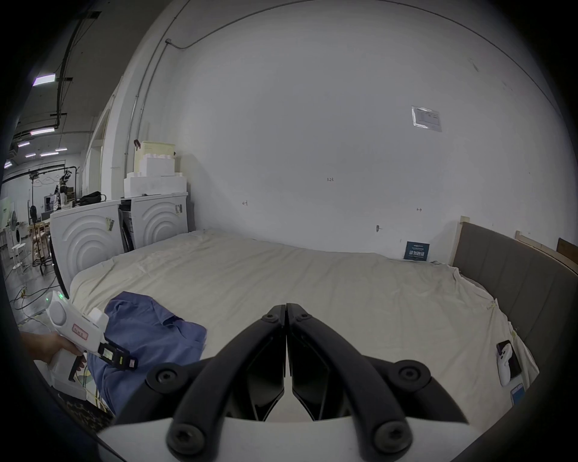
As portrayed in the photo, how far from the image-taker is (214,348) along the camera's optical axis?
0.329m

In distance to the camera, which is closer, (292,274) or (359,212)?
(292,274)

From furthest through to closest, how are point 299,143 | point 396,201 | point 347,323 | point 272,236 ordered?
point 272,236 > point 299,143 > point 396,201 > point 347,323

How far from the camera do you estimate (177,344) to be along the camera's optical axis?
31.3cm

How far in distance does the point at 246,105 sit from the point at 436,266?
1.798m

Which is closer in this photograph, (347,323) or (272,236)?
(347,323)

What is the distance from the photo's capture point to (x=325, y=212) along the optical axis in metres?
1.106

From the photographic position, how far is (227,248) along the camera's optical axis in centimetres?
100.6

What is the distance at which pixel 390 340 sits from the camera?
355mm

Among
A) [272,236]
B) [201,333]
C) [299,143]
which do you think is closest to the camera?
[201,333]

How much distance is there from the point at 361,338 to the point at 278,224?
3.175ft

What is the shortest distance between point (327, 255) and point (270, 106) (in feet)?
3.798

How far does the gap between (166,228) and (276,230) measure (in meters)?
0.936

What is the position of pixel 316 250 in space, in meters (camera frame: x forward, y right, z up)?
(1.176, 0.187, -0.129)

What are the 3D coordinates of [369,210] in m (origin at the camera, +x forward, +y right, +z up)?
(1.008, 0.508, 0.134)

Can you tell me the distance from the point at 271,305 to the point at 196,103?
1.986 metres

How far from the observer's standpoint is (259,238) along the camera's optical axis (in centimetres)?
132.0

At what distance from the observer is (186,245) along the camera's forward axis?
990 millimetres

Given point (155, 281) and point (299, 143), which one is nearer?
point (155, 281)

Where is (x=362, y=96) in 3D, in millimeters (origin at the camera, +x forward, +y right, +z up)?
(844, 495, 910)

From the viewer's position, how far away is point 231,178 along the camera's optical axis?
130.5 centimetres

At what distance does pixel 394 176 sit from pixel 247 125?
114.1cm

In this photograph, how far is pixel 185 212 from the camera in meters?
1.388
